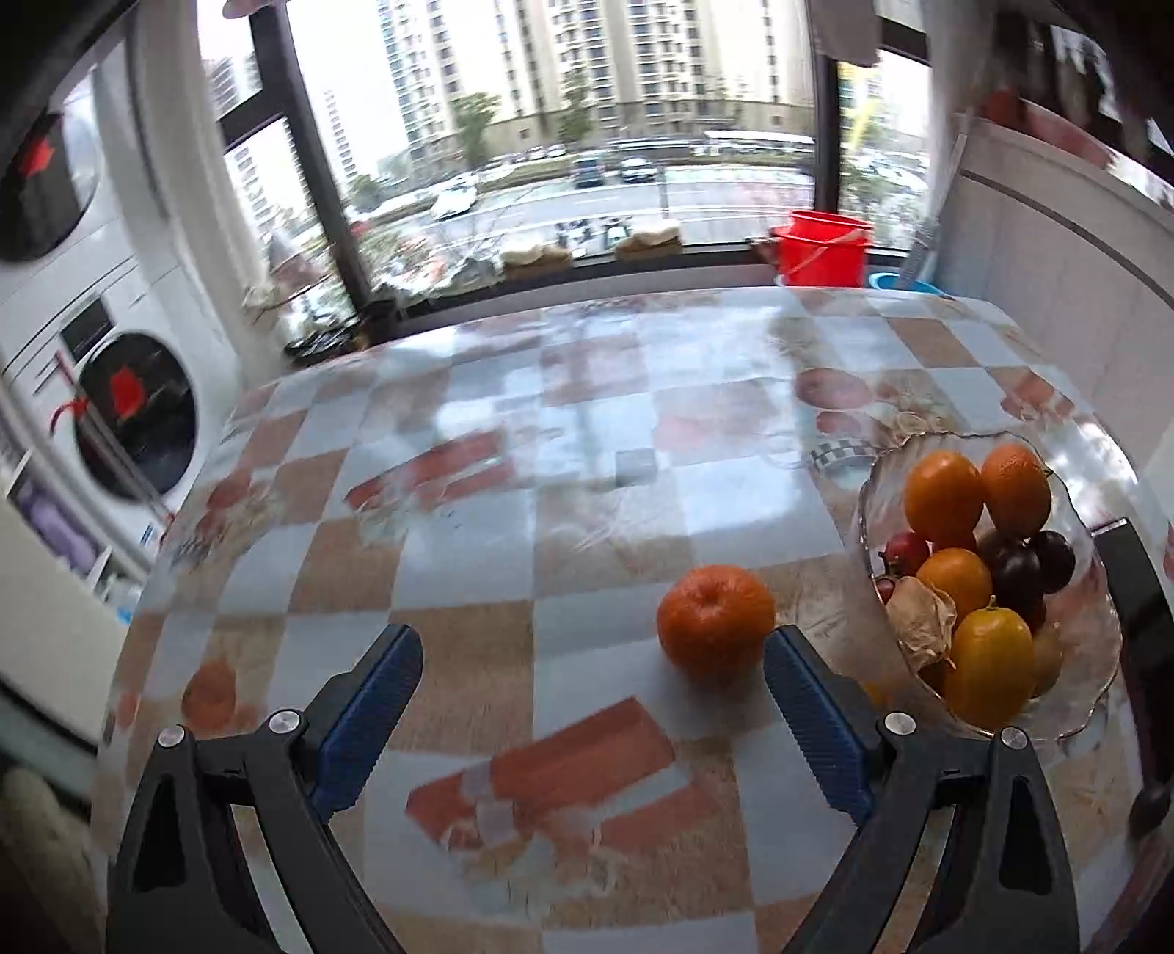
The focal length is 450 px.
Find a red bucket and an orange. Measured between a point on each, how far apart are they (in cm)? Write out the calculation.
Red bucket: at (821, 247), depth ≈ 104.5 cm
Orange: at (715, 618), depth ≈ 13.3 cm
Difference in the image plane ≈ 100.4 cm
Depth difference = 104.5 - 13.3 = 91.2 cm
Total distance = sqrt(difference in the image plane^2 + depth difference^2) = sqrt(100.4^2 + 91.2^2) = 135.6 cm
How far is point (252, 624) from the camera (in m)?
0.19
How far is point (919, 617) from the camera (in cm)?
10.3
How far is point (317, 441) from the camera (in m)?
0.28
